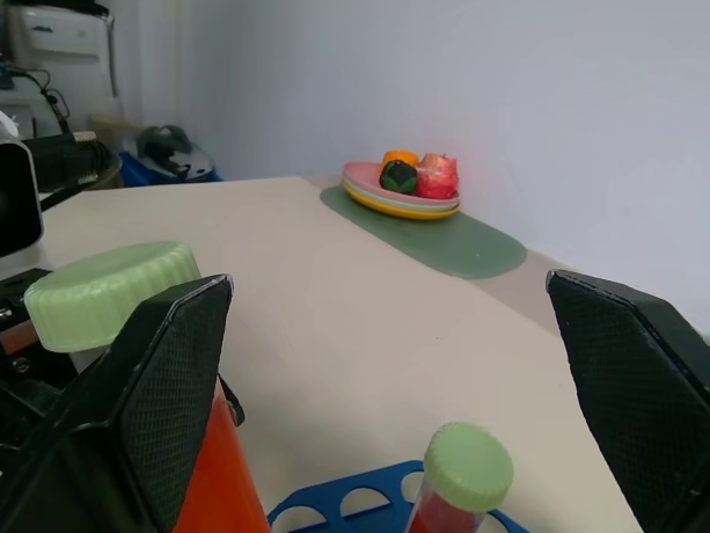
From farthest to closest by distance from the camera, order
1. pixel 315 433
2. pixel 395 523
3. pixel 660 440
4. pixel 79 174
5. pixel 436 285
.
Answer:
pixel 436 285 > pixel 315 433 > pixel 395 523 > pixel 79 174 > pixel 660 440

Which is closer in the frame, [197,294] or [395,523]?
[197,294]

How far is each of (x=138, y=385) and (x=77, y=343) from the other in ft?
0.112

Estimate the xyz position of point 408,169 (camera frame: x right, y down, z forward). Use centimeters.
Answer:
(8.4, -15.4, 71.9)

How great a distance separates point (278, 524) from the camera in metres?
0.220

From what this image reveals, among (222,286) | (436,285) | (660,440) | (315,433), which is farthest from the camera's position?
(436,285)

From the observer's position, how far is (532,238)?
0.697 metres

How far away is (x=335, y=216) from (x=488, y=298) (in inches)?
10.41

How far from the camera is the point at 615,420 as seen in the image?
0.077 meters

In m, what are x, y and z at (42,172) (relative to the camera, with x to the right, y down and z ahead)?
(-0.113, -0.034, 0.159)

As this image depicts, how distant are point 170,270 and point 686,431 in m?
0.090

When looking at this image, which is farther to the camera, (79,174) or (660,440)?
(79,174)

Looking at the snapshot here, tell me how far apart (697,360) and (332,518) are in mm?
203

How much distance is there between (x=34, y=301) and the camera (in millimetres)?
84

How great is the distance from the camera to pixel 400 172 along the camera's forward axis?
2.343 ft

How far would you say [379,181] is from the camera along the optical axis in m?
0.773

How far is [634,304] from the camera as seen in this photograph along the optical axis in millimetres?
75

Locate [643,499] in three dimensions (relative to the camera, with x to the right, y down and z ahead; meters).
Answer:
(0.044, 0.036, 0.070)

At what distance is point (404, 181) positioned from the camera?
0.717 metres

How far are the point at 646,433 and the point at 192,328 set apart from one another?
7.5 cm

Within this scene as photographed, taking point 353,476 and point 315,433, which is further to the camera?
point 315,433

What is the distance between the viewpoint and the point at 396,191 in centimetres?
71.9
